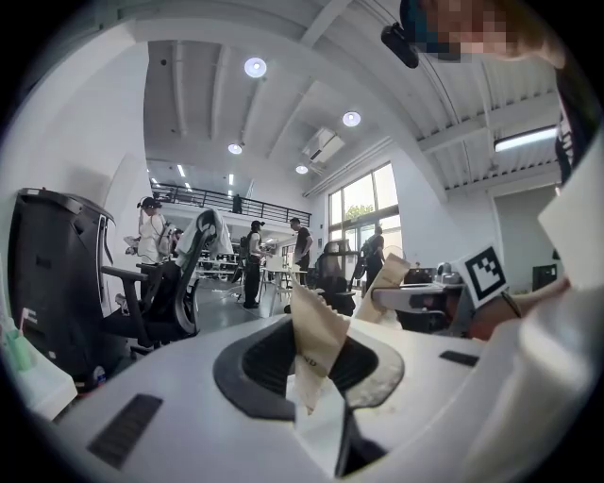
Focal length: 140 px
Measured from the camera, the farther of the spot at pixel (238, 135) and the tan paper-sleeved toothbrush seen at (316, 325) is the spot at pixel (238, 135).
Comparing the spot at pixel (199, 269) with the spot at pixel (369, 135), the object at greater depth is the spot at pixel (199, 269).
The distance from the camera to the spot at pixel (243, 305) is 8 feet.
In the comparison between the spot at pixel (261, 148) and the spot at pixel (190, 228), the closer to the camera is the spot at pixel (190, 228).
